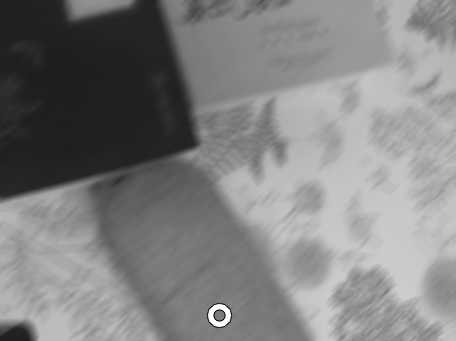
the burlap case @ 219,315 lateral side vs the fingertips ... Left.
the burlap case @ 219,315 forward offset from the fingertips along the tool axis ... 3 in.
